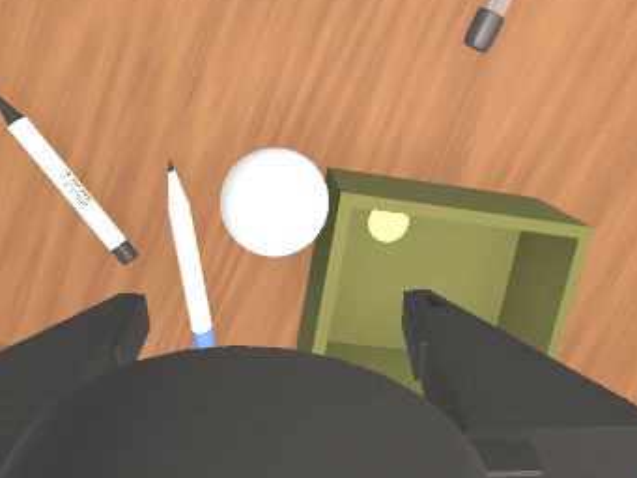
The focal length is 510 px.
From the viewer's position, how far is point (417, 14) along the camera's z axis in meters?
0.282

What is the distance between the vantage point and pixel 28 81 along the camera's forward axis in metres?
0.276

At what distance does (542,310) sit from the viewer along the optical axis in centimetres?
30.3

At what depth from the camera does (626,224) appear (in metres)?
0.342

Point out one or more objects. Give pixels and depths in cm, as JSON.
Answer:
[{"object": "plug", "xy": [488, 19], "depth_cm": 27.5}, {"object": "marker", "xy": [189, 262], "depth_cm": 30.8}, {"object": "coin", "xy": [387, 224], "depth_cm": 32.0}, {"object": "pen", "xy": [66, 182], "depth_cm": 28.7}, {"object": "ball", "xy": [273, 202], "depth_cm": 25.3}, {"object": "bin", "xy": [438, 260], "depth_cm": 33.4}]

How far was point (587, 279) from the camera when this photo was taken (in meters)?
0.353

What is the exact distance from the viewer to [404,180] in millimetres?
310

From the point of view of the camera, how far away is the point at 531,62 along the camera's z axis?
298mm

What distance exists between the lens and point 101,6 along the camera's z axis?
26.6 centimetres
